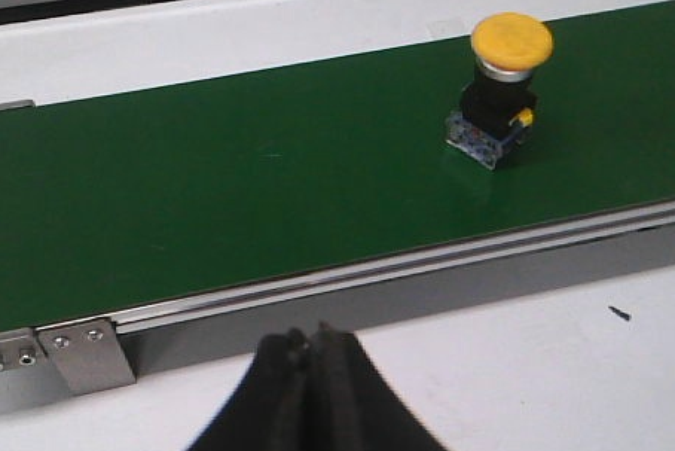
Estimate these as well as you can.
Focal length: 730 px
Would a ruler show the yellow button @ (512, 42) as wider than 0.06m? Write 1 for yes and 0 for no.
0

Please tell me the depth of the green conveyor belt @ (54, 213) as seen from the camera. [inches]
15.1in, roughly.

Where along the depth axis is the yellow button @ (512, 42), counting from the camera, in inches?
14.1in or so.

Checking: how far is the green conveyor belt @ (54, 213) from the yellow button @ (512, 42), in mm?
Somewhere around 248mm.

